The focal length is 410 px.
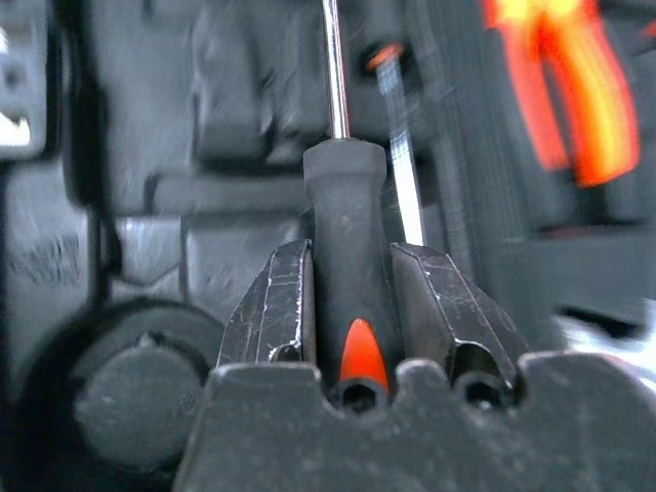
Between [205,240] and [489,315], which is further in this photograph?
[205,240]

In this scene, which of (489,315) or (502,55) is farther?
(502,55)

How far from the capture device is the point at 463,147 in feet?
0.43

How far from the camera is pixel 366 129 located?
126 mm

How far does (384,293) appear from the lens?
0.09 meters

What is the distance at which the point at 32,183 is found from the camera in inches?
3.86

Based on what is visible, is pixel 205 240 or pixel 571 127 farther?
pixel 571 127

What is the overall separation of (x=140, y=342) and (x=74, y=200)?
0.04 meters

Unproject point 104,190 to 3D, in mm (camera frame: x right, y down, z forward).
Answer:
(-60, -14, 108)

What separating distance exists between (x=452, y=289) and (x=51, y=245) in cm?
9.3

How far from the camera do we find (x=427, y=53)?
137mm

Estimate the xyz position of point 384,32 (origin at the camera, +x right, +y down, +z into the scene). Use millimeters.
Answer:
(19, -70, 135)

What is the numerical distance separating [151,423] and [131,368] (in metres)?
0.01

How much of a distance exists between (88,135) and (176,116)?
0.079 feet

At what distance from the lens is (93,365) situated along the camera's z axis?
0.10m

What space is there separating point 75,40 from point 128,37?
14mm

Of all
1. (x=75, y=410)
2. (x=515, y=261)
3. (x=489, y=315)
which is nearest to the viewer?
(x=489, y=315)

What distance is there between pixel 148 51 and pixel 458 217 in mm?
106

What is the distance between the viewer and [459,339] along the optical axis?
0.199 ft

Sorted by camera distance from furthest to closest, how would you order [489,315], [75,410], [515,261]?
1. [515,261]
2. [75,410]
3. [489,315]

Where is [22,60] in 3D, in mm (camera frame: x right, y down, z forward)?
(-76, -45, 100)

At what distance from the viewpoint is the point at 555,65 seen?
15.1 centimetres

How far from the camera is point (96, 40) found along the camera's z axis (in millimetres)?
116
